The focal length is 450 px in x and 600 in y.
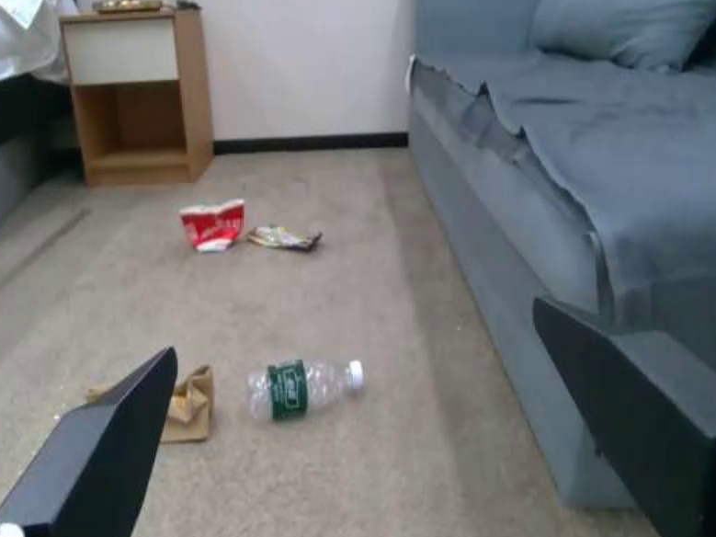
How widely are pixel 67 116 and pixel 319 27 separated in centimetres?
95.1

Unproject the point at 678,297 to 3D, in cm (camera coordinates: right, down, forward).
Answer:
(27.1, 1.8, 40.0)

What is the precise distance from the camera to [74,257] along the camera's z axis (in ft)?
3.53

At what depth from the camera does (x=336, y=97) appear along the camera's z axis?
1771mm

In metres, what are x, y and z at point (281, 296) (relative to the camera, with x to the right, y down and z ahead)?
(-0.162, 0.043, 0.937)

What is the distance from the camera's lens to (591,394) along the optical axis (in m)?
0.11

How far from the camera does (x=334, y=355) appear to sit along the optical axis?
0.78 metres

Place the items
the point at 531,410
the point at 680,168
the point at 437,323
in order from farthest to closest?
the point at 437,323 → the point at 531,410 → the point at 680,168

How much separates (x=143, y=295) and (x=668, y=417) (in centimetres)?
99.6

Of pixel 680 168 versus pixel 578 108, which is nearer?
pixel 680 168

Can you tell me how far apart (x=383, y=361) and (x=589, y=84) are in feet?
1.80

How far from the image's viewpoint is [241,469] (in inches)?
23.12

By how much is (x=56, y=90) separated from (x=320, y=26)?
0.94 m

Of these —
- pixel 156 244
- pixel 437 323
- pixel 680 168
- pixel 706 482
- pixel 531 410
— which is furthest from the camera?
pixel 156 244

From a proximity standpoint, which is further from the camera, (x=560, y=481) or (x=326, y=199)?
(x=326, y=199)

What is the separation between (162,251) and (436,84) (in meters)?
0.74

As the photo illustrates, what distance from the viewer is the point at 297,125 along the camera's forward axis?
5.880 feet

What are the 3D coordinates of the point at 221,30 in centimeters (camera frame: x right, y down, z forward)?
(-52.2, -68.4, 167.2)

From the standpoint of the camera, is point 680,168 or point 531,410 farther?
point 531,410

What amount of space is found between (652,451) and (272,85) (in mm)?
1789

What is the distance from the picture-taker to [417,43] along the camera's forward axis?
5.174 ft

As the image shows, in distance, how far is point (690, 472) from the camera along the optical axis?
82 millimetres

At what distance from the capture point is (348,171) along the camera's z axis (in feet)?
5.24
